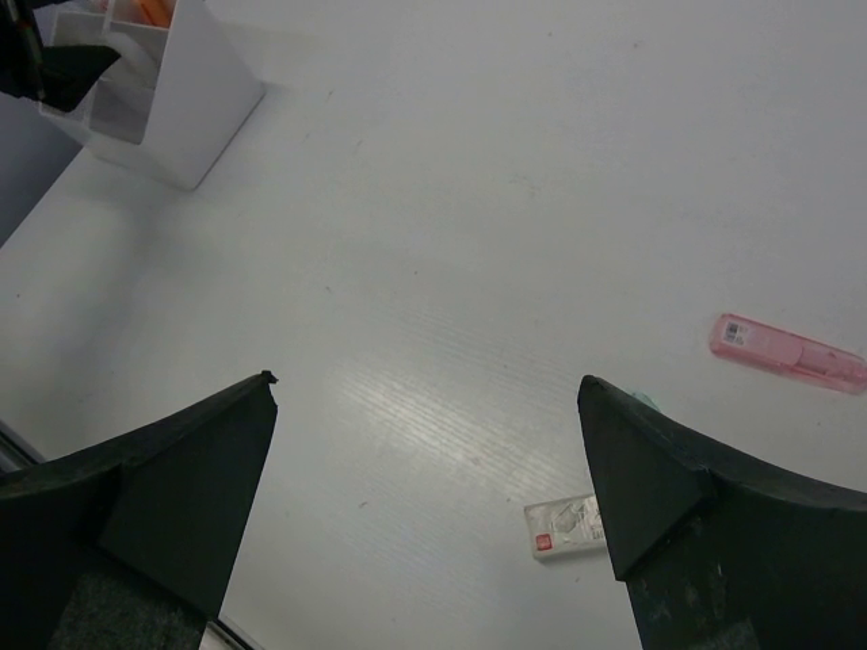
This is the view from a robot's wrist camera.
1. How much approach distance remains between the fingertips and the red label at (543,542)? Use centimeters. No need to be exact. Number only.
2
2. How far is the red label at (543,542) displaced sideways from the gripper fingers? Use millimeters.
right 63
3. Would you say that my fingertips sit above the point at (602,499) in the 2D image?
yes
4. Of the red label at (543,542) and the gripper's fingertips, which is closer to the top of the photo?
the gripper's fingertips
